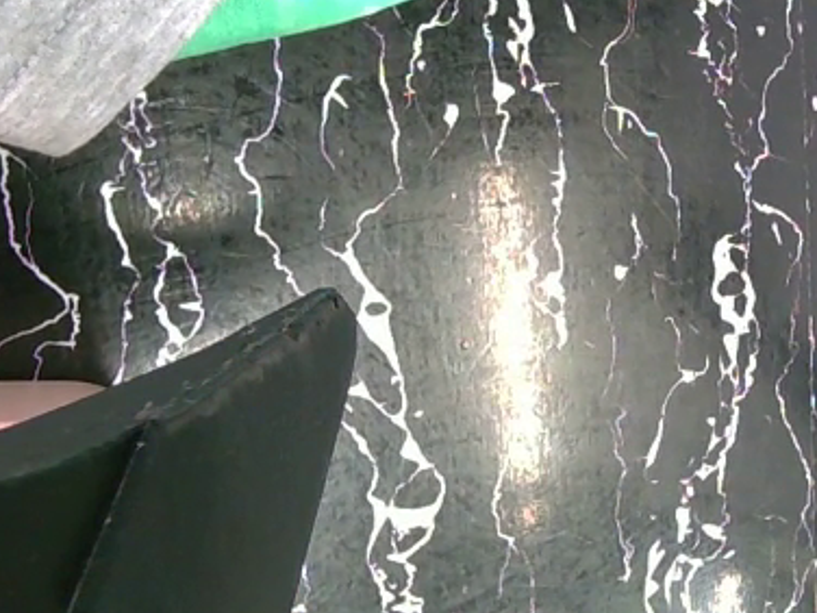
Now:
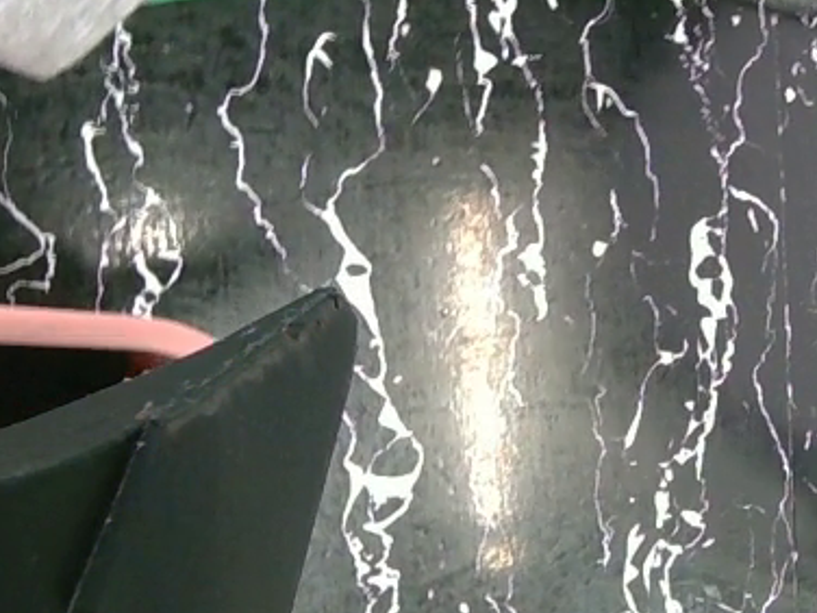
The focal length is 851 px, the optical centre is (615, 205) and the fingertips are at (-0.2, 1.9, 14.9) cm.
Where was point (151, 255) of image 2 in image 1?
[172, 307]
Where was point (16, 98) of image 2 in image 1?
[36, 163]
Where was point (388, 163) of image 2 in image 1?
[406, 201]
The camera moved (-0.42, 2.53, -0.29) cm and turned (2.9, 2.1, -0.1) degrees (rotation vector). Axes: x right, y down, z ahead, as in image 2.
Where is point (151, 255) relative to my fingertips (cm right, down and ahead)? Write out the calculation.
Match in image 1: (172, 307)
Lens distortion: small
Corrected for the turn = (172, 307) rotated by (-2.9, -2.1, 0.1) degrees = (128, 353)
Shift in y = 353 - 255 = 98 px
Pixels from centre = 353 - 205 = 148 px
Depth = (focal length * move down - pixels from centre * move ahead) / shift = (851 * 2.53 - 148 * (-0.29)) / 98 = (2153.03 - (-42.92)) / 98 = 2195.95 / 98 = 22.4 cm
Right of the camera = (x - centre x) * depth / focal length = (151 - 615) * 22.4 / 851 = -12.2 cm
Down from the camera = (y - centre y) * depth / focal length = (255 - 205) * 22.4 / 851 = 1.3 cm
Offset = (right, down, depth) - fingertips = (-12.2, 1.3, 22.4) - (-0.2, 1.9, 14.9) = (-12.0, -0.6, 7.5) cm
Between the fingers? no
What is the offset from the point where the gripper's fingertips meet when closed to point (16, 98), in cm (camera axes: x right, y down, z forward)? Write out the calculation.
Match in image 1: (36, 163)
Lens distortion: small
Corrected for the turn = (36, 163) rotated by (-2.9, -2.1, 0.1) degrees = (-10, 205)
Shift in y = 205 - 98 = 107 px
Pixels from centre = 205 - 205 = 0 px
Depth = (focal length * move down - pixels from centre * move ahead) / shift = (851 * 2.53 - 0 * (-0.29)) / 107 = (2153.03 - 0) / 107 = 2153.03 / 107 = 20.1 cm
Right of the camera ~ -14.4 cm
Down from the camera ~ -2.6 cm
Offset = (right, down, depth) - fingertips = (-14.4, -2.6, 20.1) - (-0.2, 1.9, 14.9) = (-14.2, -4.5, 5.2) cm
Between the fingers? no
